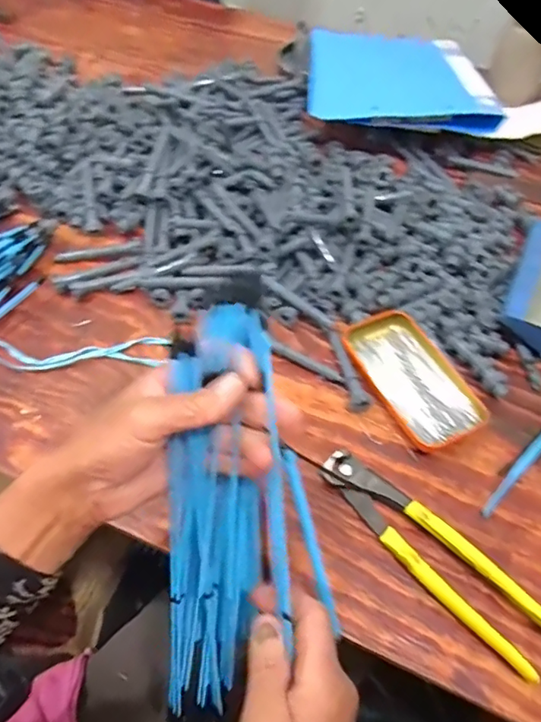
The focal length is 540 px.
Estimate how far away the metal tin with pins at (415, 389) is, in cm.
50.8
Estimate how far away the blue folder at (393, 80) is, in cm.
76.9
